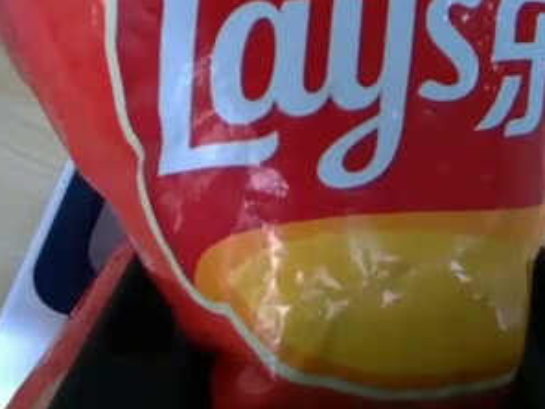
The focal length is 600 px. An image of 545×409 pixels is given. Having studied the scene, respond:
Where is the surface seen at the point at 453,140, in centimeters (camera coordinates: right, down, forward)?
(2.1, -0.7, 6.8)

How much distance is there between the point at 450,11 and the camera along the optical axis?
6.4 centimetres

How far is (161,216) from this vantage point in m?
0.070

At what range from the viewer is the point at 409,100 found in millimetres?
65

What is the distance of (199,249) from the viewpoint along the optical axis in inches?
2.76

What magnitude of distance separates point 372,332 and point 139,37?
4.2 cm

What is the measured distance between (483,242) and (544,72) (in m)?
0.021

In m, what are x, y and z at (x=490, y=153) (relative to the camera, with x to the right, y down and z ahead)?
(0.026, -0.006, 0.070)

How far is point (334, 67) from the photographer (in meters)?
0.063

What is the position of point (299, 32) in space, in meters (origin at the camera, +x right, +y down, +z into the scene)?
(0.003, -0.018, 0.062)

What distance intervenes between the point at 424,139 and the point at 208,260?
28mm

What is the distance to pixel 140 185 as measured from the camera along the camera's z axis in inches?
2.75

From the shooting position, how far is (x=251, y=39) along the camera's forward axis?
0.062 metres

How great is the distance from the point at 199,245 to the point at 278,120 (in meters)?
0.017

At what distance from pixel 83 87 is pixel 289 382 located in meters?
0.041

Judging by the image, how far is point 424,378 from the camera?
0.072m

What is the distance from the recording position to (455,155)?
0.068 m
